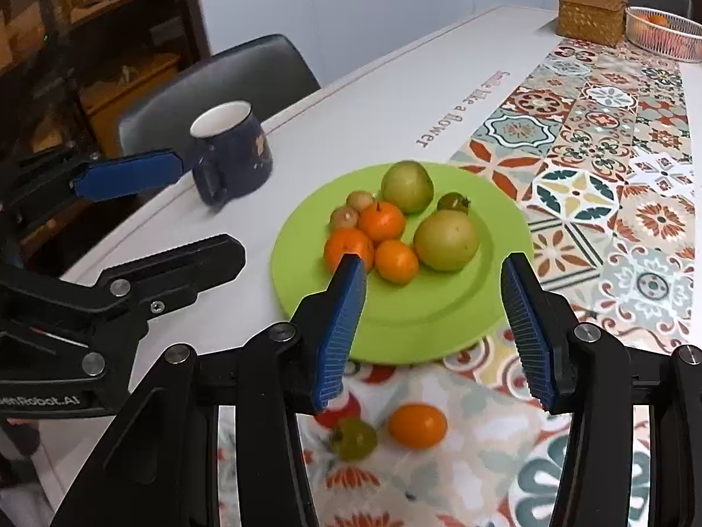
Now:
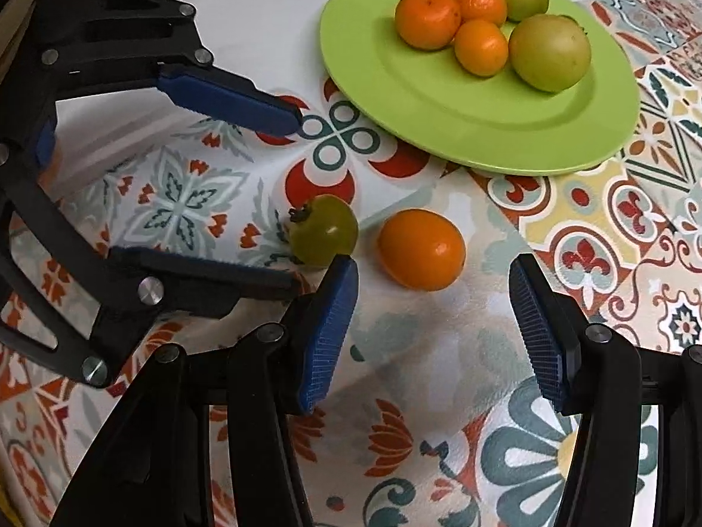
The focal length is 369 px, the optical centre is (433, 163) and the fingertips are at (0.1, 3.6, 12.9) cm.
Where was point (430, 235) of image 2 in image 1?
[419, 417]
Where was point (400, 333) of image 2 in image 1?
[430, 475]
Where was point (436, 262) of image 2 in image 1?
[430, 429]
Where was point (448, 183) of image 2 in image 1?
[416, 372]
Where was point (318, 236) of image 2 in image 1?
[354, 446]
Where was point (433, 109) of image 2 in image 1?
[383, 327]
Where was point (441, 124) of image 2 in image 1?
[393, 336]
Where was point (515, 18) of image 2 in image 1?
[412, 211]
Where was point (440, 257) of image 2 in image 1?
[430, 426]
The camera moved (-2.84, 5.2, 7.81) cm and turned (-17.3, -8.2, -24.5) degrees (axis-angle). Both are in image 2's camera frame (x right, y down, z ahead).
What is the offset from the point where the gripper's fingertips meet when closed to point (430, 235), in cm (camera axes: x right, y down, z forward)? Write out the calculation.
Match in image 1: (419, 417)
Lens distortion: too large to triangulate
Estimated depth ≈ 13.5 cm
Right of the camera = (x - centre x) × depth / focal length = (430 - 433) × 13.5 / 369 = -0.1 cm
Down from the camera = (y - centre y) × depth / focal length = (235 - 163) × 13.5 / 369 = 2.6 cm
Offset = (right, down, depth) - fingertips = (-0.1, 2.6, 13.5) - (0.1, 3.6, 12.9) = (-0.2, -1.0, 0.6) cm
If I closed now, would that point be between the fingertips? maybe
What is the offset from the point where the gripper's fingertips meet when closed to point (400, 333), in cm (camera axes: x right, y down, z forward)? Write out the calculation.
Match in image 1: (430, 475)
Lens distortion: too large to triangulate
Estimated depth ≈ 13.7 cm
Right of the camera ≈ -1.3 cm
Down from the camera ≈ 6.8 cm
Offset = (right, down, depth) - fingertips = (-1.3, 6.8, 13.7) - (0.1, 3.6, 12.9) = (-1.4, 3.2, 0.8) cm
If I closed now, would that point be between the fingertips? no
